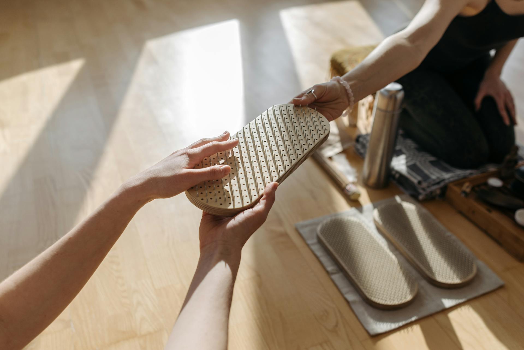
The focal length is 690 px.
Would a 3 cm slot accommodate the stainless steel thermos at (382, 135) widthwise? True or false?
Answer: False.
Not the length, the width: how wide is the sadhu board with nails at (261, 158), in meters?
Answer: Close to 0.12 m.
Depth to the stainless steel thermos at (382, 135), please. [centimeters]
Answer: The camera is 157 cm from the stainless steel thermos at (382, 135).
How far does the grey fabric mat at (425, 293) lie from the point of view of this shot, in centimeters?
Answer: Estimated at 138 cm.
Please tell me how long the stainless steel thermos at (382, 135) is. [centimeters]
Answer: 25 cm.
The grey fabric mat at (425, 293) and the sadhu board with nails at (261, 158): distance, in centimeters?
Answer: roughly 45 cm
